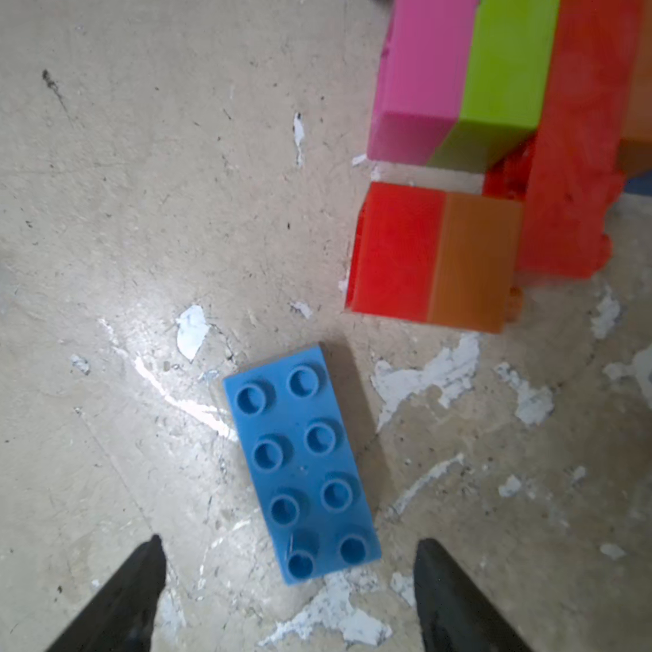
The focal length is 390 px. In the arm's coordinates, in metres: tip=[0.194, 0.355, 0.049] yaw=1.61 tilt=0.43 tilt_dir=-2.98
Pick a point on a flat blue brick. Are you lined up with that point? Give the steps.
Flat blue brick: at (301, 465)
Going straight down, the gripper lands at: (291, 523)
Offset right in the picture ≈ 0.003 m
Offset up in the picture ≈ 0.016 m
Picture right, in the arm's axes = (cos(yaw), sin(yaw)) = (cos(1.61), sin(1.61)) = (-0.039, 0.999)
Picture up, in the arm's axes = (-sin(yaw), cos(yaw)) = (-0.999, -0.039)
Move = offset right × picture right + offset up × picture up = 0.003 × (-0.039, 0.999) + 0.016 × (-0.999, -0.039) = (-0.016, 0.002) m
New position = tip + move = (0.194, 0.355) + (-0.016, 0.002) = (0.178, 0.357) m
Distance to move = √((-0.016)² + 0.002²) = 0.016 m
Lined up (within 0.02 m)? 0.016 < 0.02, so yes
